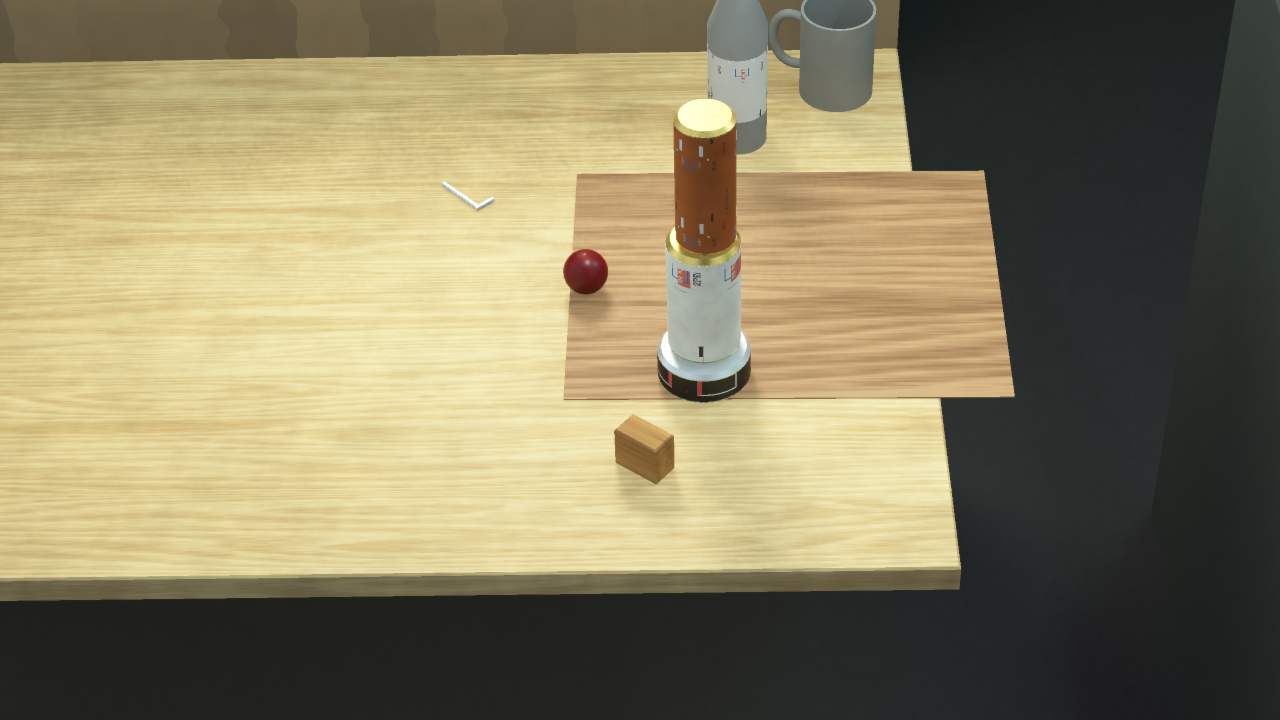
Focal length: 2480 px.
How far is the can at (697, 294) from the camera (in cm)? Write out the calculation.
Physical size ≈ 6.4 cm
Edge pixels: (667, 294), (740, 294)
Apparent size = 740 - 667 = 73 px
Distance from the camera = focal length × physical size / apparent size = 2480 × 6.4 / 73 = 217.4 cm
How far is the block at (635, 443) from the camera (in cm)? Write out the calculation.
Physical size ≈ 6.0 cm
Edge pixels: (614, 432), (674, 465)
Apparent size = √((674 - 614)² + (465 - 432)²) = 68 px
Distance from the camera = focal length × physical size / apparent size = 2480 × 6.0 / 68 = 218.8 cm
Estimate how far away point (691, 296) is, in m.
2.169
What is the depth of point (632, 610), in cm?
302.0
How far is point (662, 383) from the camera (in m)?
2.249
